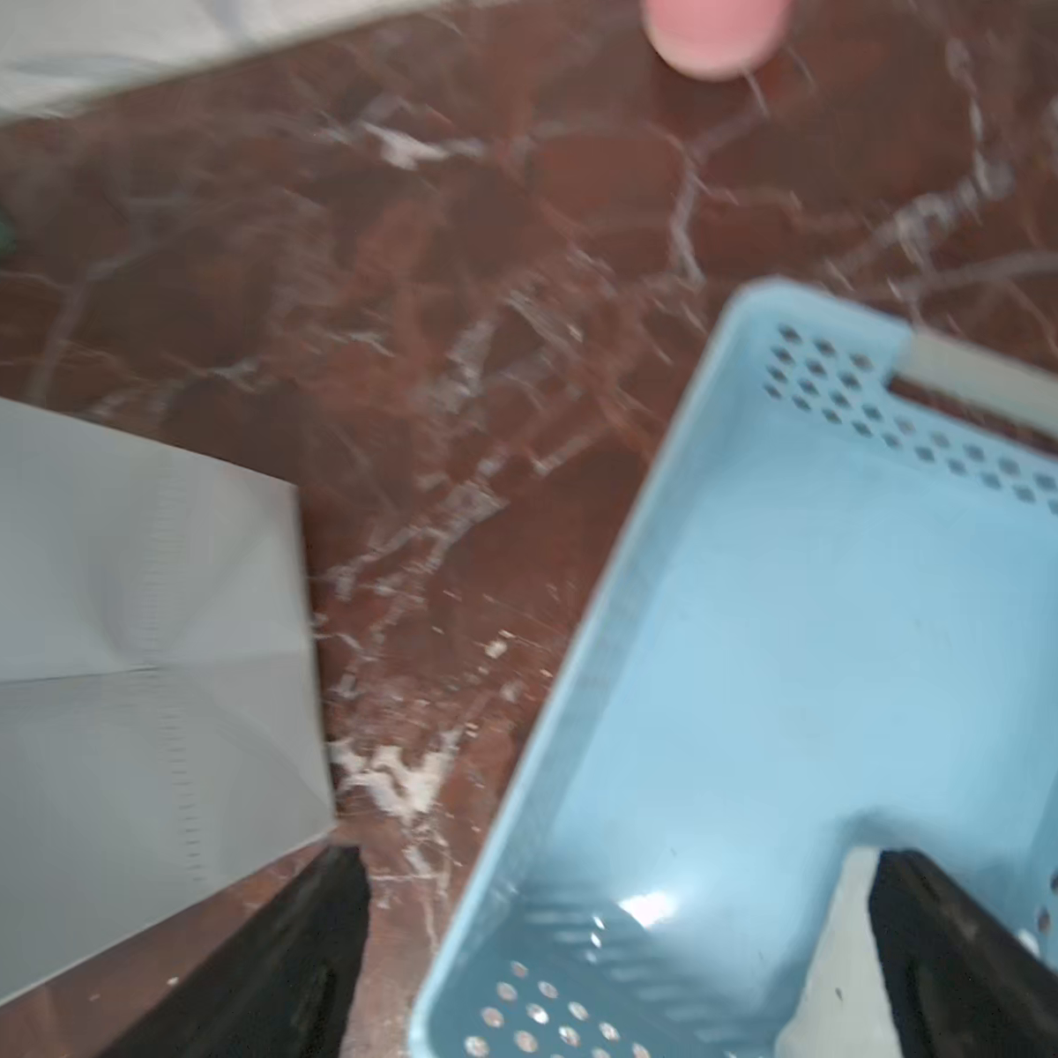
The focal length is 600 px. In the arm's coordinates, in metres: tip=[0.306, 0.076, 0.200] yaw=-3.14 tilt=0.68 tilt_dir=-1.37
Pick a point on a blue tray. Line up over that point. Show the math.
Blue tray: pixel (957, 644)
Going straight down, the gripper lands at: (683, 733)
Offset right in the image ≈ 0.129 m
Offset up in the image ≈ 0.040 m
Image right, in the arm's axes = (cos(yaw), sin(yaw)) = (cos(-3.14), sin(-3.14)) = (-1.000, -0.002)
Image up, in the arm's axes = (-sin(yaw), cos(yaw)) = (0.002, -1.000)
Move = offset right × image right + offset up × image up = 0.129 × (-1.000, -0.002) + 0.040 × (0.002, -1.000) = (-0.129, -0.040) m
Target = tip + move = (0.306, 0.076) + (-0.129, -0.040) = (0.177, 0.036) m
Length of the move = √((-0.129)² + (-0.040)²) = 0.135 m
Lined up already (within 0.02 m)? 0.135 ≥ 0.02, so no
